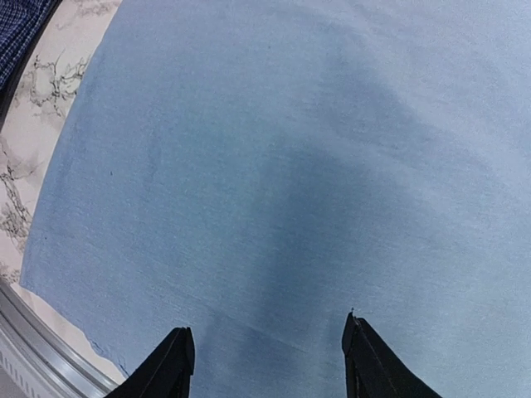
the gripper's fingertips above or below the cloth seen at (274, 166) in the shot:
Below.
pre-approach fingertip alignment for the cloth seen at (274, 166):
0.007 m right, 0.039 m up.
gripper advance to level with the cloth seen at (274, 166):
0.073 m.
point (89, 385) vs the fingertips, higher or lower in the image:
Lower.
